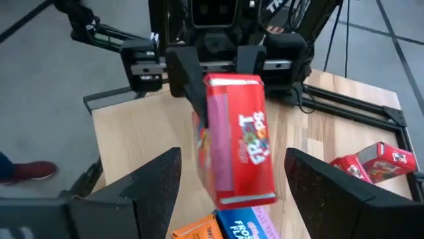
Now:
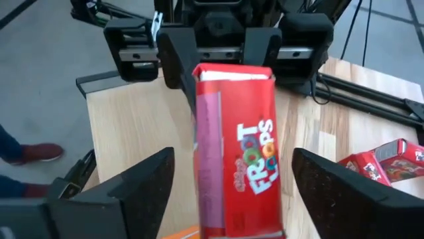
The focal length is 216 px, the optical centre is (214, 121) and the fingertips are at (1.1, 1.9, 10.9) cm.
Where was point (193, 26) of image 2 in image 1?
[194, 45]
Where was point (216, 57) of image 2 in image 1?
[214, 69]
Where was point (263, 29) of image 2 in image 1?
[251, 46]
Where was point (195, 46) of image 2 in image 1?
[197, 61]
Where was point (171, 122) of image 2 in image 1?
[171, 133]
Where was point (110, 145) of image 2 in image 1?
[117, 157]
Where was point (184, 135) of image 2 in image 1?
[183, 144]
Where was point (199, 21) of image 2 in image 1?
[198, 41]
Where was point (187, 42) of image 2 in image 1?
[191, 57]
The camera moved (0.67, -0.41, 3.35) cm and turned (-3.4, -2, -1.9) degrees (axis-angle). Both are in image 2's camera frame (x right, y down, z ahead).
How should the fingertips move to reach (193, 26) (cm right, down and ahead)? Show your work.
In image 1: (194, 45)
Lens distortion: small
With the camera's turn undone = (194, 45) rotated by (3.4, 2, 1.9) degrees = (204, 30)
Parallax in x = 204 − 193 = 11 px
Pixels from centre = 204 − 214 = -10 px
Depth = (focal length × move right − pixels from centre × move ahead) ÷ parallax = (216 × 0.67 − (-10) × 3.35) ÷ 11 = (144.72 − (-33.5)) ÷ 11 = 178.22 ÷ 11 = 16.2 cm
Right of the camera = (x − centre x) × depth ÷ focal length = (193 − 214) × 16.2 ÷ 216 = -1.6 cm
Down from the camera = (y − centre y) × depth ÷ focal length = (26 − 121) × 16.2 ÷ 216 = -7.1 cm
Offset = (right, down, depth) − fingertips = (-1.6, -7.1, 16.2) − (1.1, 1.9, 10.9) = (-2.7, -9.0, 5.3) cm
Would the fingertips close on that exact spot? no
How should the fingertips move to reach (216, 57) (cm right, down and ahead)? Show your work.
In image 1: (214, 69)
Lens distortion: small
With the camera's turn undone = (214, 69) rotated by (3.4, 2, 1.9) degrees = (224, 55)
Parallax in x = 224 − 216 = 8 px, too small to triangulate
Depth by eye ≈ 16.4 cm
Right of the camera = (x − centre x) × depth ÷ focal length = (216 − 214) × 16.4 ÷ 216 = 0.2 cm
Down from the camera = (y − centre y) × depth ÷ focal length = (57 − 121) × 16.4 ÷ 216 = -4.9 cm
Offset = (right, down, depth) − fingertips = (0.2, -4.9, 16.4) − (1.1, 1.9, 10.9) = (-0.9, -6.8, 5.5) cm
Would the fingertips close on that exact spot? no
